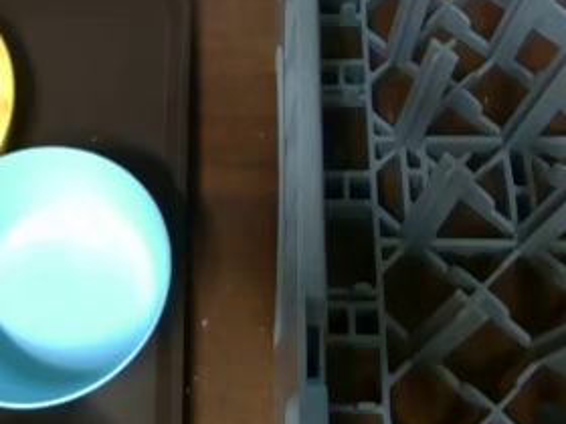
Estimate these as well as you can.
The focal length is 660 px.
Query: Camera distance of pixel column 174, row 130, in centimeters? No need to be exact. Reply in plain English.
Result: Looking through the camera, pixel column 174, row 130 is about 36 centimeters away.
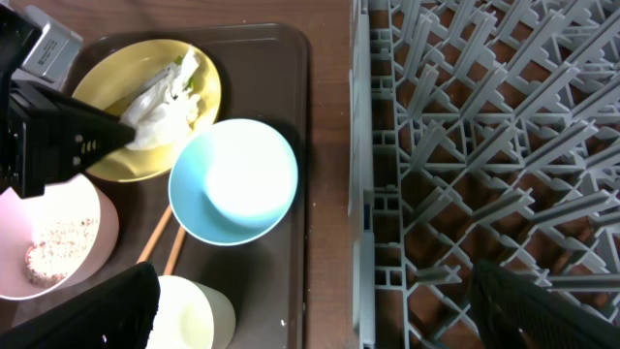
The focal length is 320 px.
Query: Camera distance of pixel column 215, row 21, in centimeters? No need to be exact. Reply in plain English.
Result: Looking through the camera, pixel column 215, row 21 is about 41 centimeters away.
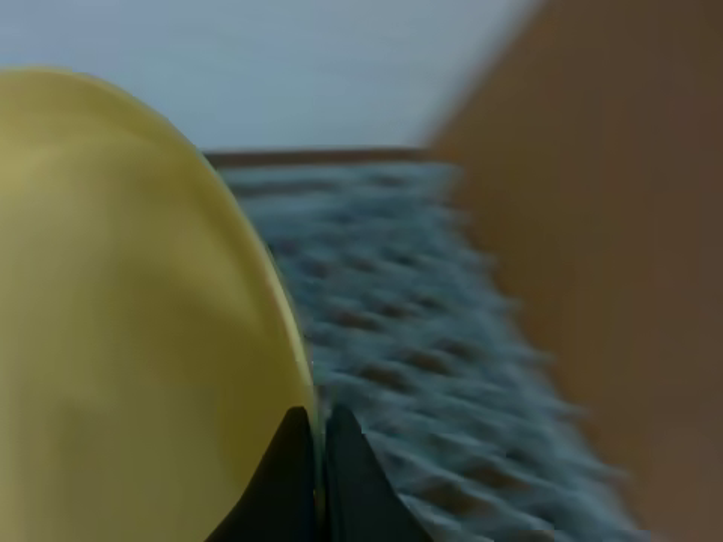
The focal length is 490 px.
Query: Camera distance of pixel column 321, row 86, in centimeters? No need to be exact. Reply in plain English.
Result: Looking through the camera, pixel column 321, row 86 is about 53 centimeters away.
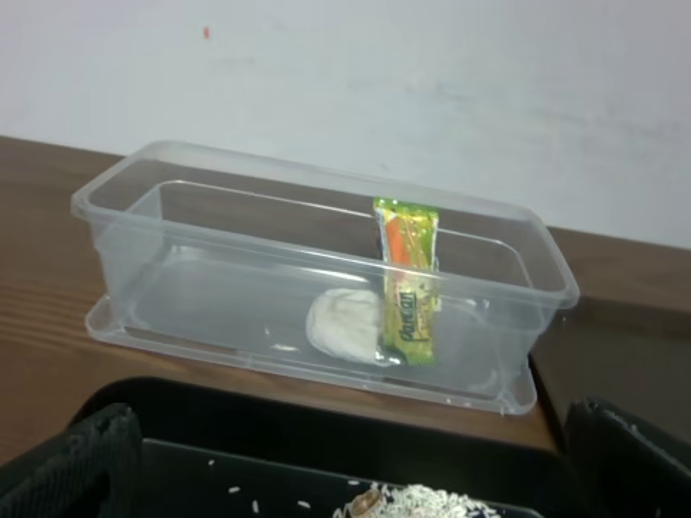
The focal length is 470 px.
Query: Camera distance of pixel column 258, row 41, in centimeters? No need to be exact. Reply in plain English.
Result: Looking through the camera, pixel column 258, row 41 is about 53 centimeters away.
